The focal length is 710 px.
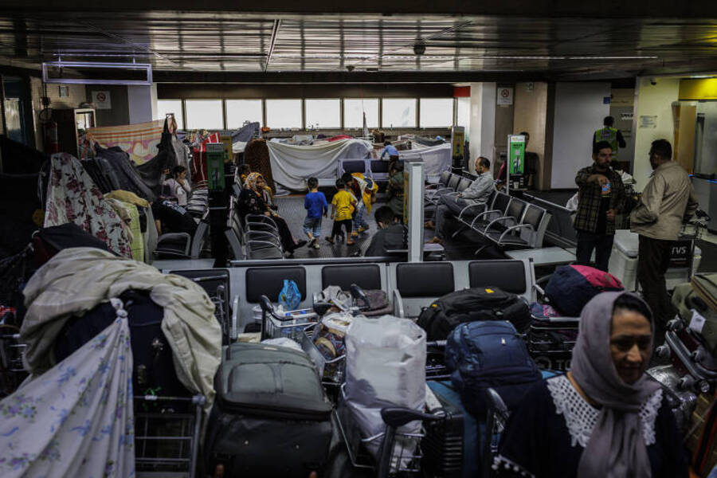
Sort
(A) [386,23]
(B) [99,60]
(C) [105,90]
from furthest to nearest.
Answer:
(C) [105,90]
(B) [99,60]
(A) [386,23]

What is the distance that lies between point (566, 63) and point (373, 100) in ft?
43.3

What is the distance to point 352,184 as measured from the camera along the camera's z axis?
11.9 meters

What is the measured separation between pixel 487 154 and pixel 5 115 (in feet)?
44.5

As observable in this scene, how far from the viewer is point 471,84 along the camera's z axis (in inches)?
865

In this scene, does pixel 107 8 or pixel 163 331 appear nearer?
pixel 163 331

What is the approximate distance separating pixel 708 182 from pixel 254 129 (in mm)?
12187

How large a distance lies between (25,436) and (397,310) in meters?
3.42

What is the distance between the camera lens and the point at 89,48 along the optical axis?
27.2 ft

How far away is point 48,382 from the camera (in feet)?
8.86

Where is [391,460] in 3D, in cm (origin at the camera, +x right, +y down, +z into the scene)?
(16, 107, 341)

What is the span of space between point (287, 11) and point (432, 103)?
21.6 m

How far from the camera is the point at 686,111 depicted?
14688 mm

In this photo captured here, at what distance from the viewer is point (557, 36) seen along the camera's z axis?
6871 mm

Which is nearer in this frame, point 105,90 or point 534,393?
point 534,393

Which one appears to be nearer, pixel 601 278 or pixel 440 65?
pixel 601 278

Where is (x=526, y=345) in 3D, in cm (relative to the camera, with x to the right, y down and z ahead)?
(112, 71, 470)

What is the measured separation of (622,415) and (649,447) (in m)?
0.15

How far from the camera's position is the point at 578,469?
222 cm

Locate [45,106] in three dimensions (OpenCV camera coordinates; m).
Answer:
(-5.99, -2.54, 13.52)

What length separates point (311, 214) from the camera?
11.4 metres

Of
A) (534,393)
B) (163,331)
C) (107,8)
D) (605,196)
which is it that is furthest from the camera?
(605,196)

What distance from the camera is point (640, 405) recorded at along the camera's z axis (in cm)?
225
